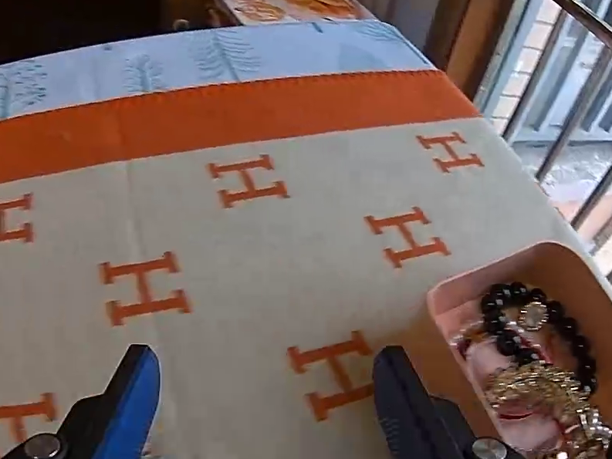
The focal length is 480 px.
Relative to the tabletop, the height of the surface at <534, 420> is 16 millimetres.
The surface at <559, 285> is 22 millimetres above the tabletop.
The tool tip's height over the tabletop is 114 millimetres.
